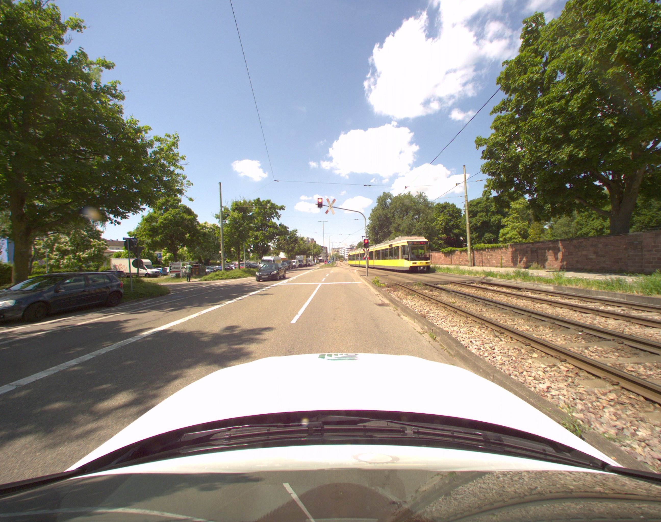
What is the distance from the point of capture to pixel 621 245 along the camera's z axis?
1265cm

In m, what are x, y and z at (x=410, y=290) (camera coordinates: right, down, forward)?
(3.48, 1.42, 11.43)

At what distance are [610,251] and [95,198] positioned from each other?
2580 centimetres

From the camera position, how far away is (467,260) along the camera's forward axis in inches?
1099

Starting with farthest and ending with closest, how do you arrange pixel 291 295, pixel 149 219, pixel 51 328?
1. pixel 149 219
2. pixel 291 295
3. pixel 51 328

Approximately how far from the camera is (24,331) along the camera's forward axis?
646cm

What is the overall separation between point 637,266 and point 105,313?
22.9 metres

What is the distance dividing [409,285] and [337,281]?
539 cm

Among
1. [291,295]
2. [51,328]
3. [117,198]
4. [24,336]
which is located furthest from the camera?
[117,198]

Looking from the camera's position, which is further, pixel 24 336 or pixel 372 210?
pixel 372 210

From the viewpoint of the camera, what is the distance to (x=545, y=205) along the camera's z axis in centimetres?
1607

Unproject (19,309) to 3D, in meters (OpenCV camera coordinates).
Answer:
(-9.65, 1.52, 7.57)

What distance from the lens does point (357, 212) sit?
1995 cm

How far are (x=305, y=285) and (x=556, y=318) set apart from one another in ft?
38.4

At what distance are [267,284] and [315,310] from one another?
32.7 feet

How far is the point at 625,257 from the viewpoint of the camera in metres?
12.5

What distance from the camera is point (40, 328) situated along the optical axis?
22.2ft

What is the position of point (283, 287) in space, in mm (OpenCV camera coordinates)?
(-2972, 1607, 14294)

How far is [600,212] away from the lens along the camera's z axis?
14.1 meters

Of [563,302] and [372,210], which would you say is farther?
[372,210]

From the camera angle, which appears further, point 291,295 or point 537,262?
point 537,262

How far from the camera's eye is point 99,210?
456 inches

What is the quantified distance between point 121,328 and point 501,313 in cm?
961
